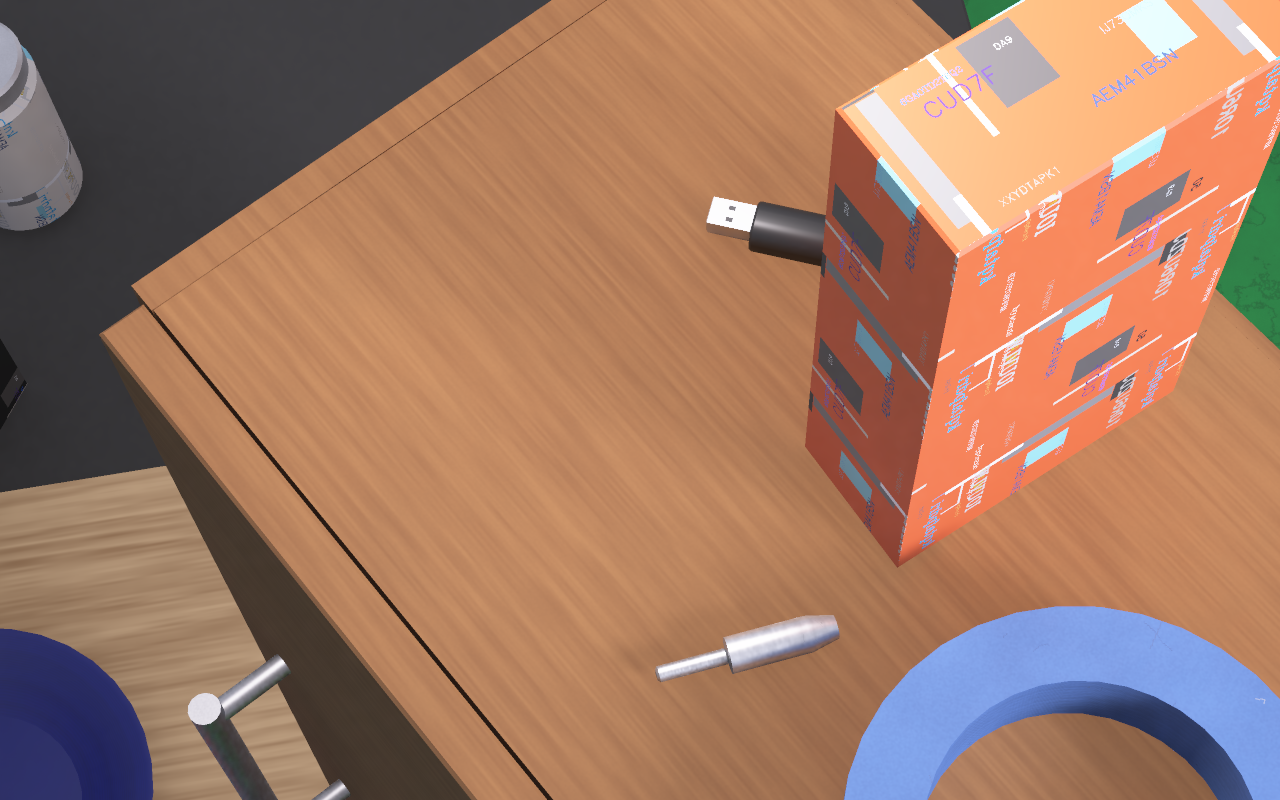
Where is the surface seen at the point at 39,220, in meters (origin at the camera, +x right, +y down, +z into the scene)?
(-0.318, -0.095, 1.249)

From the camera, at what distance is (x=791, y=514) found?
1.939 feet

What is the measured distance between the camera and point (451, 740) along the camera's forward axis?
1.864 ft

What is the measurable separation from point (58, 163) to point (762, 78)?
0.67m

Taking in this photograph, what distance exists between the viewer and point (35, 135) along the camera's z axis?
1.19 metres

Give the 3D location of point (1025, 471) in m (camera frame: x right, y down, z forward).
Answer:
(0.095, 0.018, 0.582)

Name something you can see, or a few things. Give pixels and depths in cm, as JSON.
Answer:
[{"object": "box", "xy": [1028, 245], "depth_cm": 45.7}]

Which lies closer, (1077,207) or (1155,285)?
(1077,207)

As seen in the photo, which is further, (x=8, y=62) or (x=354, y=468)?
(x=8, y=62)

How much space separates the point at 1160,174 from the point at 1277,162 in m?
1.74

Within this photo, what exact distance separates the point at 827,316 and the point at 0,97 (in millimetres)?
733

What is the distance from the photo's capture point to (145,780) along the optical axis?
1103 millimetres

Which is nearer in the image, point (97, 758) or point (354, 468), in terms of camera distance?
point (354, 468)

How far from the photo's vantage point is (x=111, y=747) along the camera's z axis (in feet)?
3.67

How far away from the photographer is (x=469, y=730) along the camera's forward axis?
569mm

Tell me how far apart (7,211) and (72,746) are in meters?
0.29

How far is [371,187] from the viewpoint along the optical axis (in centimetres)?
63.5

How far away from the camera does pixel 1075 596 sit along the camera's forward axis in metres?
0.58
